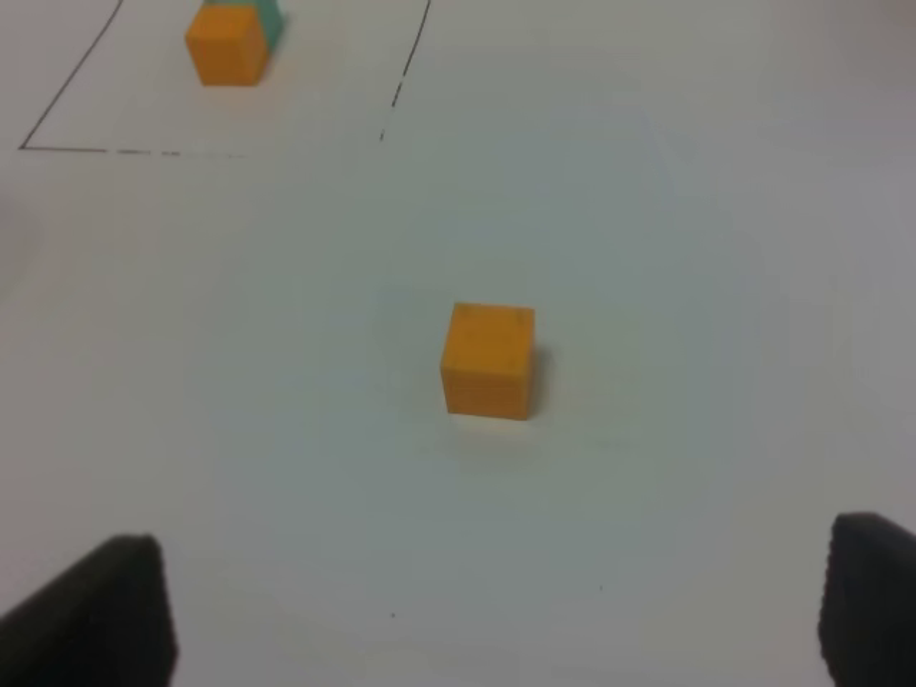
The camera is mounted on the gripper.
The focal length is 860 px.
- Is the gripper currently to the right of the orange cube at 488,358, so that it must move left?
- No.
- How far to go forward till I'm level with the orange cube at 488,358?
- Approx. 260 millimeters.
